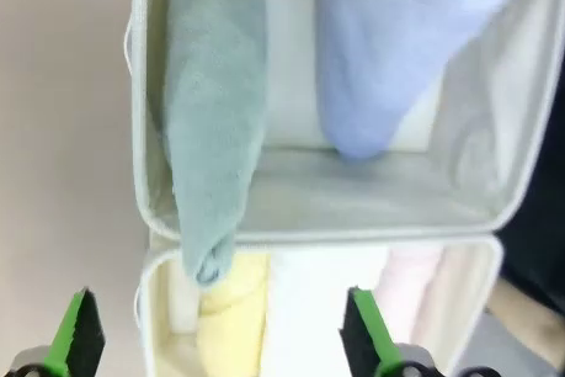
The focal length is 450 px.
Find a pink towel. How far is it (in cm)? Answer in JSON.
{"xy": [408, 282], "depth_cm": 39.1}
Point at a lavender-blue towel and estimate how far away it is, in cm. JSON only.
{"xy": [395, 22], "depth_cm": 23.7}
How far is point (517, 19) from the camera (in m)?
0.262
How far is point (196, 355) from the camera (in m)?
0.463
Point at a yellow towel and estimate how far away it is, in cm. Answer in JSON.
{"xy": [230, 324], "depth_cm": 39.5}
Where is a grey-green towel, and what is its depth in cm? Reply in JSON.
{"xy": [213, 110], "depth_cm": 23.9}
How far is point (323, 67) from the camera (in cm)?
34.5
